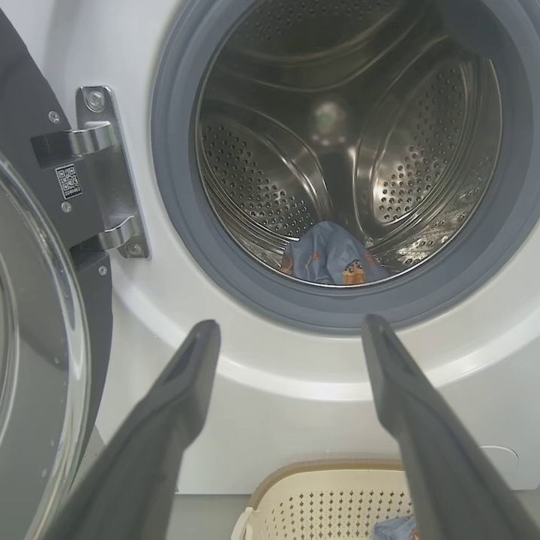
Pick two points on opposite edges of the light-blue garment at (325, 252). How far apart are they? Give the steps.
Physical span ≈ 12.9 cm
Opposite edges: (288, 245), (375, 262)
Apparent span = √((375 − 288)² + (262 − 245)²) = 89 px
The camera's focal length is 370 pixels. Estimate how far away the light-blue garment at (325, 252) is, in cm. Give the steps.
Distance from the camera = focal length × physical span / apparent span = 370 × 12.9 / 89 = 53.6 cm
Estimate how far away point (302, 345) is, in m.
0.396
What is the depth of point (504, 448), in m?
0.464
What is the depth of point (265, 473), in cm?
48.5
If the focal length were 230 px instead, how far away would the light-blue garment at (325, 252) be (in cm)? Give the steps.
Distance from the camera = focal length × physical span / apparent span = 230 × 12.9 / 89 = 33.3 cm
